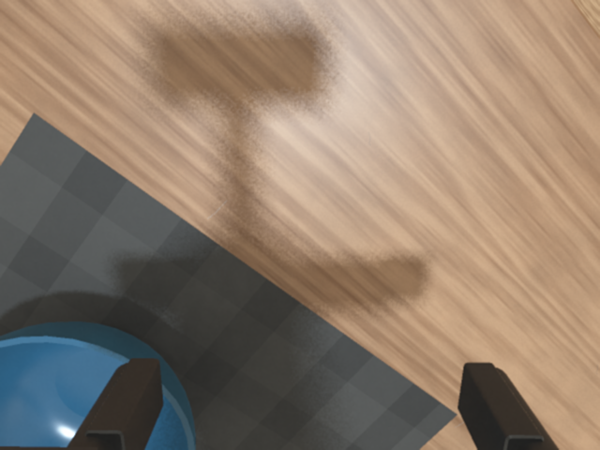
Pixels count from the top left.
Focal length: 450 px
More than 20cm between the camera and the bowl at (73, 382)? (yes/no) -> Yes.
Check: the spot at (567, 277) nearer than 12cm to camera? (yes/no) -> No.
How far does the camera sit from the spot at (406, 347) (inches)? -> 10.3in.
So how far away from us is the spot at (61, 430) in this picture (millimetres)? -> 261mm.
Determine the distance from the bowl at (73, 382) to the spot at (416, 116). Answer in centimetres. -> 23.6cm.
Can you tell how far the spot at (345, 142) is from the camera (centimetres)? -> 22.3cm.
